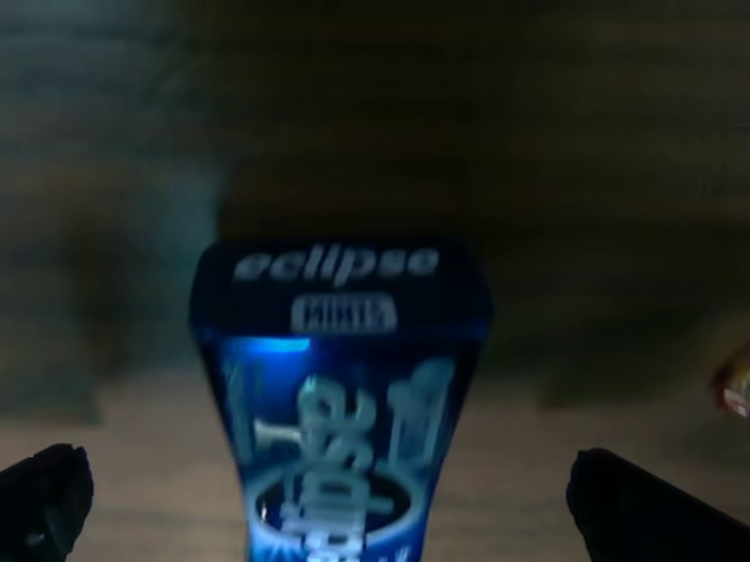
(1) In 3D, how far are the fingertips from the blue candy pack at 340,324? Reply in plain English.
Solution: Right now, the blue candy pack at 340,324 is 40 millimetres from the gripper tips.
